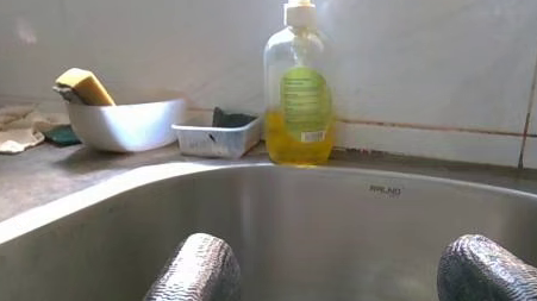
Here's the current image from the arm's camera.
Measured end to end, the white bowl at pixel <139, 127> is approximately one hundred nineteen millimetres.
